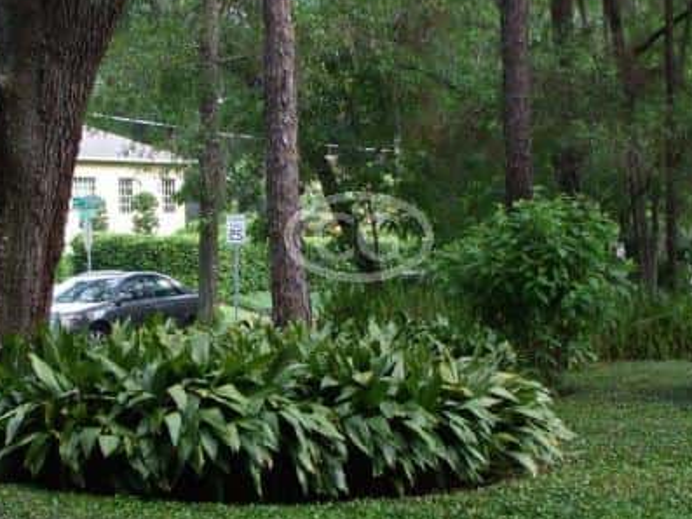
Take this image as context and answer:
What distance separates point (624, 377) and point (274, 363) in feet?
25.5

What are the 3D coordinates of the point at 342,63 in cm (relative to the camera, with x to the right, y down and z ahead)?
(-5, -299, 2018)

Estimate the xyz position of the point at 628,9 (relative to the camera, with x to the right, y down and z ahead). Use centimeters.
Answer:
(453, -401, 2118)

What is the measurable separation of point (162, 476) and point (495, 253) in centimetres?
596

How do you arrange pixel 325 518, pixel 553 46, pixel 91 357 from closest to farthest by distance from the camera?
pixel 325 518 → pixel 91 357 → pixel 553 46

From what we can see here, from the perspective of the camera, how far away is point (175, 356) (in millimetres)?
8295

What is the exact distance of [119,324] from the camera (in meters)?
9.56

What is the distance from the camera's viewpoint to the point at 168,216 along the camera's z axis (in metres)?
47.3

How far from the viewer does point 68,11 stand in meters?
9.45

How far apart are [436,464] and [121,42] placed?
14.0m

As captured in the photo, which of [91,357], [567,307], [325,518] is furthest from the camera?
[567,307]

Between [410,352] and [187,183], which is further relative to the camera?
[187,183]

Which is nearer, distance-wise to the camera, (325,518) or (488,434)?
(325,518)

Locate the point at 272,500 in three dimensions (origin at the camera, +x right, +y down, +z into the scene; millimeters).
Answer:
(-439, 1447, 7986)

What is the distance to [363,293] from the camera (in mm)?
15734

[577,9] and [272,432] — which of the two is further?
[577,9]

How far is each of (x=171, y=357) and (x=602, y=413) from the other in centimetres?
516

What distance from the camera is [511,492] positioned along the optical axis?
8.15 metres

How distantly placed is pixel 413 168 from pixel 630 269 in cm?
733

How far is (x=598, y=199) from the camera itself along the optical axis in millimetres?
19983

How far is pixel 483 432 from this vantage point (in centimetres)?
870

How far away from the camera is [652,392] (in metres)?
14.0

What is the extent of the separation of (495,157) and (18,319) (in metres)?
11.2
